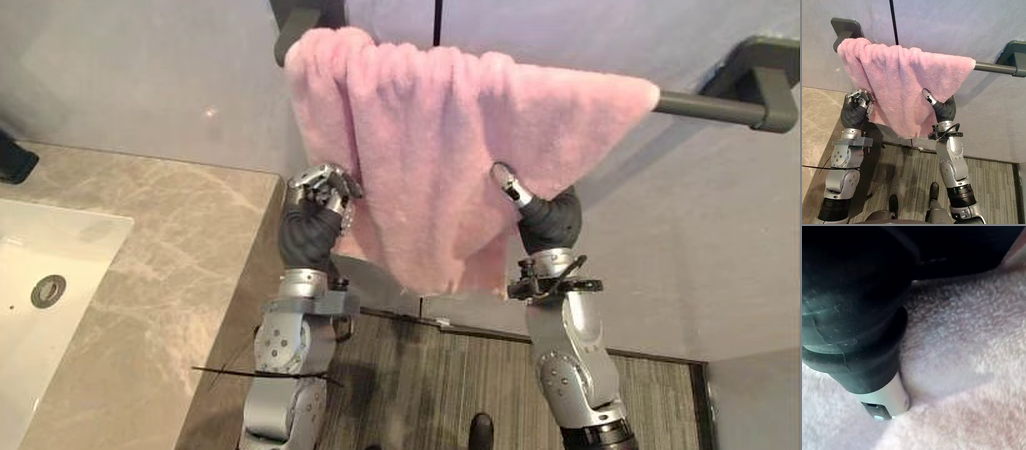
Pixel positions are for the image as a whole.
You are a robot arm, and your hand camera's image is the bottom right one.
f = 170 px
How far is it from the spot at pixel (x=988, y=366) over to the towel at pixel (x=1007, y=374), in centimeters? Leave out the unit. 1.2
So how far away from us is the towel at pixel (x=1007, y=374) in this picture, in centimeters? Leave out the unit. 8.8
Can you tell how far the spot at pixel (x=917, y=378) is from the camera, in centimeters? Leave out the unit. 9.7
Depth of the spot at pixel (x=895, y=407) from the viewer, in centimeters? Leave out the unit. 9.8
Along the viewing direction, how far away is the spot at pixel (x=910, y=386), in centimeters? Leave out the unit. 10.0
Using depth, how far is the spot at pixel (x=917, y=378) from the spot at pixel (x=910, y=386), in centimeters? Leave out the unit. 0.8
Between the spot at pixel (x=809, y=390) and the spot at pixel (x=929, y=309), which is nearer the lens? spot at pixel (x=929, y=309)
